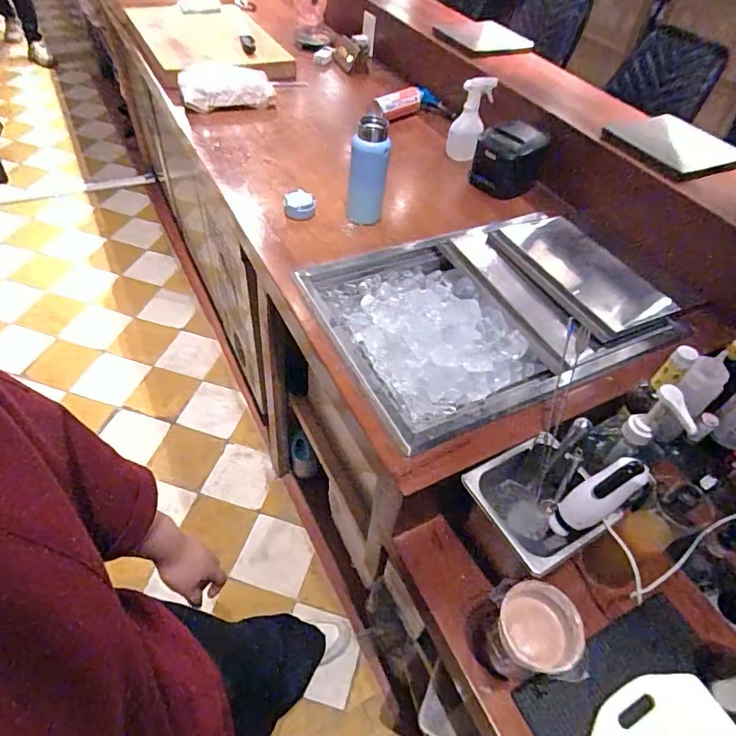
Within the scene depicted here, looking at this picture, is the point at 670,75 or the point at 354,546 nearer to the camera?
the point at 354,546

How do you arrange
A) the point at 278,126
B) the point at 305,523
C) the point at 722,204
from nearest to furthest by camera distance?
the point at 722,204 → the point at 278,126 → the point at 305,523

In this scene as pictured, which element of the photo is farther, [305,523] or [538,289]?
[305,523]

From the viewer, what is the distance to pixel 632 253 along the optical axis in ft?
3.454

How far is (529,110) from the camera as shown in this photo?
4.043 ft

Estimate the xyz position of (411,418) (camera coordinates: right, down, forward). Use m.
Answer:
(0.069, 0.080, 0.790)

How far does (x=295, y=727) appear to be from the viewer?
1.193m

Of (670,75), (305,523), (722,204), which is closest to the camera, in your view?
(722,204)

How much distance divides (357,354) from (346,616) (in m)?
0.828

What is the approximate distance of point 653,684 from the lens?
674 millimetres

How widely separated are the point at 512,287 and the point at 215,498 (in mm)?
1110

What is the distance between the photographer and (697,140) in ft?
3.676

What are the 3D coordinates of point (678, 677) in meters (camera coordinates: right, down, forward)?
(0.426, 0.424, 0.680)

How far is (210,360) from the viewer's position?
6.211 feet

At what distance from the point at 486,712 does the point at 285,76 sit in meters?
1.713

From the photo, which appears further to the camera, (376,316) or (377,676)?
(377,676)

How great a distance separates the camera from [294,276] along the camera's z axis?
0.947 meters

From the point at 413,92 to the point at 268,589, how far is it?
148.5 centimetres

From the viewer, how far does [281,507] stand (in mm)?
1538

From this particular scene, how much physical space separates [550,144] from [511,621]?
3.385 ft

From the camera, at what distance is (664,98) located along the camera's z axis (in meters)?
2.276

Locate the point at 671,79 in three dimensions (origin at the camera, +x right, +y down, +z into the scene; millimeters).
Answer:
(1369, -1299, 2232)

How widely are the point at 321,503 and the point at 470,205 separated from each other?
965 millimetres
